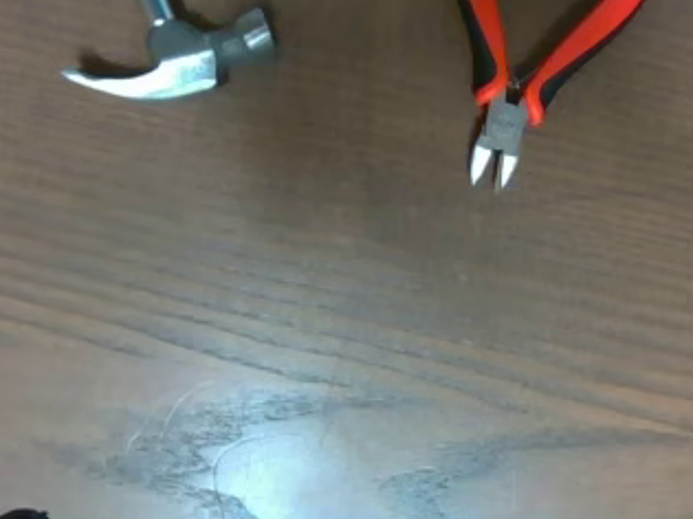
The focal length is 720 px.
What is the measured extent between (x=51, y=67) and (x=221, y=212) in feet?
0.235

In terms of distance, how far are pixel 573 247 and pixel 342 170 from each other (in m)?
0.085

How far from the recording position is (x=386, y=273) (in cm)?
24.9

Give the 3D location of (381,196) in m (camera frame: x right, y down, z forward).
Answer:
(0.013, -0.021, 0.248)

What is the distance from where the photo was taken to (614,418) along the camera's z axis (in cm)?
25.0

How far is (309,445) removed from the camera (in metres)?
0.252

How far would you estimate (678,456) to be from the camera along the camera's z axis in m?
0.250

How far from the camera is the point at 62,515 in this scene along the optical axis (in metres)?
0.255

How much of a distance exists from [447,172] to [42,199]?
136 millimetres

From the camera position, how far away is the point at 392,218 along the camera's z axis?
0.813 feet

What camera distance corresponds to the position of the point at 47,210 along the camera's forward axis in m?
0.250

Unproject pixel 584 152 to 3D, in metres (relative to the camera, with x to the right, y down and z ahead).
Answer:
(0.083, -0.037, 0.246)

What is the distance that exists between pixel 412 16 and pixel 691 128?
105 mm

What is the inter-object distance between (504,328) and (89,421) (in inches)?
5.85

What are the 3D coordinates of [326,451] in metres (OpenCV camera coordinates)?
(-0.007, 0.069, 0.252)

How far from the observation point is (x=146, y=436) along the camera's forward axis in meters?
0.253

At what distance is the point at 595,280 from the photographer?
0.813ft

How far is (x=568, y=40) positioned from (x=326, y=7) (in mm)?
81
